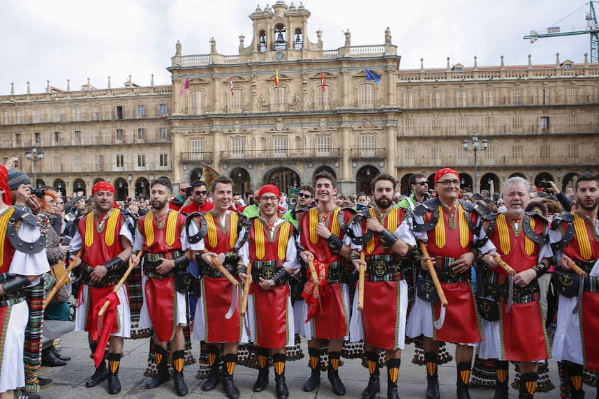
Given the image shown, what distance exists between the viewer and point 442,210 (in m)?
4.67

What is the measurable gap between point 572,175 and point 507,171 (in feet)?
16.4

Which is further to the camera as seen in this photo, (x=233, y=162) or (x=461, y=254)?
(x=233, y=162)

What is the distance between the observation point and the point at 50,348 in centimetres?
550

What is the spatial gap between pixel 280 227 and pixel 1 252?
2.57m

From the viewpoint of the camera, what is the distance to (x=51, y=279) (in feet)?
18.2

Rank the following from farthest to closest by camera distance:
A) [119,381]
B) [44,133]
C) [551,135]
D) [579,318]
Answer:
[44,133] > [551,135] > [119,381] > [579,318]

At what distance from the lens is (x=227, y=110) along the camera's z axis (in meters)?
35.2

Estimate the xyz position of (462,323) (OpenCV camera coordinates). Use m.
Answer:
(1.61, 1.22, 4.38)

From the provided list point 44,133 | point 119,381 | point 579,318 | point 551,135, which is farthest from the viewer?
point 44,133

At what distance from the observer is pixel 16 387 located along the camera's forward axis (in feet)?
11.7

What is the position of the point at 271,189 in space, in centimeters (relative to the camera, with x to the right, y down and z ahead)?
(-31, -11, 494)

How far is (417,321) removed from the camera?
467cm

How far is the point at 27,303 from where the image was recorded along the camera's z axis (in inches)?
167

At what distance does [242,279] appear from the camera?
4.64m

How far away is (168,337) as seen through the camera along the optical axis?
4.74 meters

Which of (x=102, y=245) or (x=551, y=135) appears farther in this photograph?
(x=551, y=135)

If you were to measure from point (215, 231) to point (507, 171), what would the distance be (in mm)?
34494

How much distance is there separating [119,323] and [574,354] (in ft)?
15.0

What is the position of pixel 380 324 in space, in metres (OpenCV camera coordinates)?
(0.82, 1.27, 4.51)

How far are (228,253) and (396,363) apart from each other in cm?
211

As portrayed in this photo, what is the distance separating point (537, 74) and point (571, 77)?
239 centimetres
